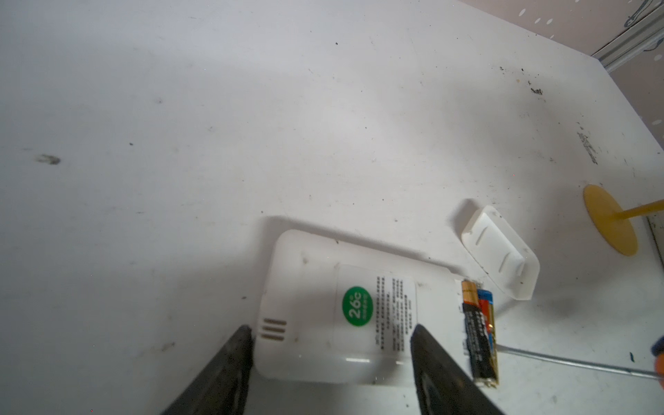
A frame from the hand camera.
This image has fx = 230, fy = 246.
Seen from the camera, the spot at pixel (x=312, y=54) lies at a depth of 0.176 meters.
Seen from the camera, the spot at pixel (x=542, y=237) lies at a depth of 0.195 meters.
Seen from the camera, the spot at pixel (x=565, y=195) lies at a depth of 0.234 meters.
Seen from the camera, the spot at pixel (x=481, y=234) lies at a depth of 0.166 meters.
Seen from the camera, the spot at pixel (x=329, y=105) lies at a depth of 0.161 meters.
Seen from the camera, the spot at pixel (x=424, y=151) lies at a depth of 0.179 meters.
